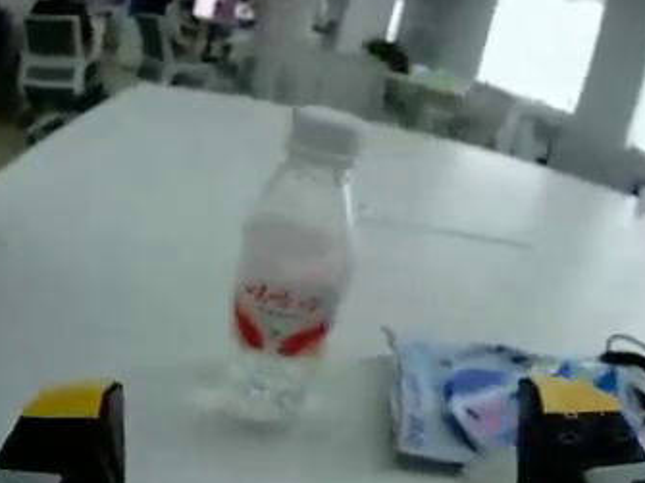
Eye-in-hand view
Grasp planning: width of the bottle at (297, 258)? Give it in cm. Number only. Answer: 4.9
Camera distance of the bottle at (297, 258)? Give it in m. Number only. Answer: 0.171
